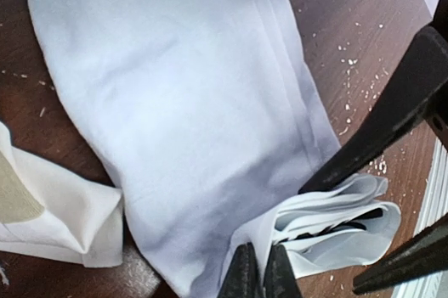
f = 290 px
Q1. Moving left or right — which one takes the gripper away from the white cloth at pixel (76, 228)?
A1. right

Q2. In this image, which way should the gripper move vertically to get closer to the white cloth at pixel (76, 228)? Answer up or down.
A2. up

